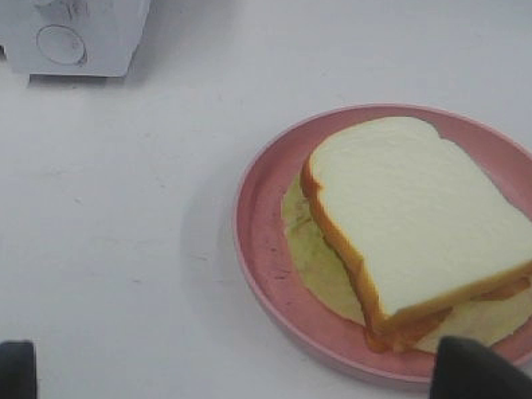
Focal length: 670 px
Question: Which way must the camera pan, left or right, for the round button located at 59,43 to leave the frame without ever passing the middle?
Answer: right

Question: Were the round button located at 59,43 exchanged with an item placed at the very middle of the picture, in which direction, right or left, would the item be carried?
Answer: left

